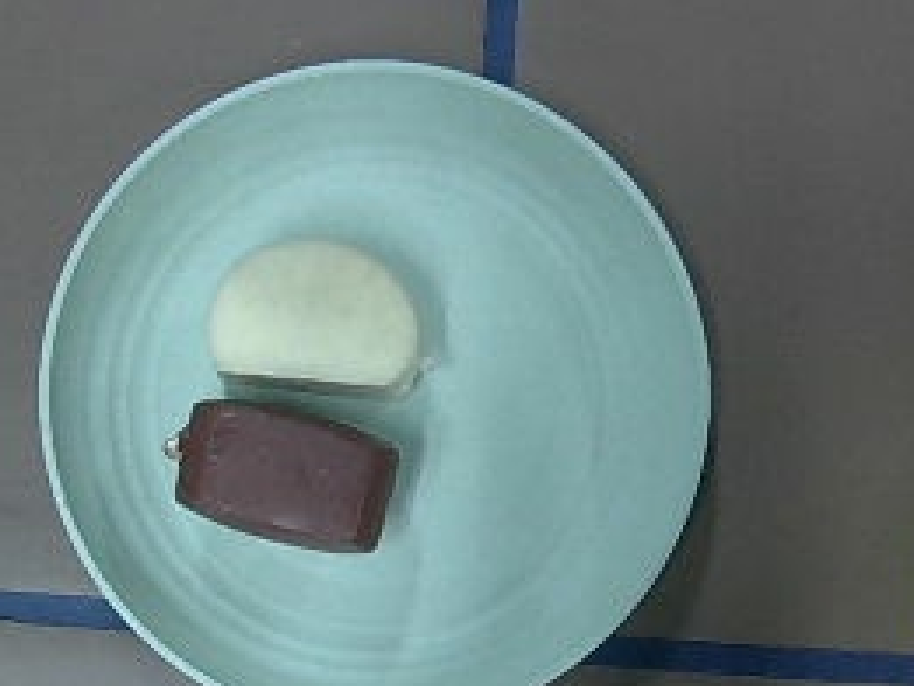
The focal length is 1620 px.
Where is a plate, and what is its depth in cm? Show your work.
Pixel: (551, 425)
Opposite edges: (138, 159), (611, 631)
Apparent size = √((611 − 138)² + (631 − 159)²) = 668 px
Real size ≈ 20.1 cm
Depth = focal length × real size / apparent size = 1620 × 20.1 / 668 = 48.7 cm
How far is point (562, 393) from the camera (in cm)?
50.9
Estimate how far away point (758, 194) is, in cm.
51.1
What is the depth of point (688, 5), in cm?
51.1
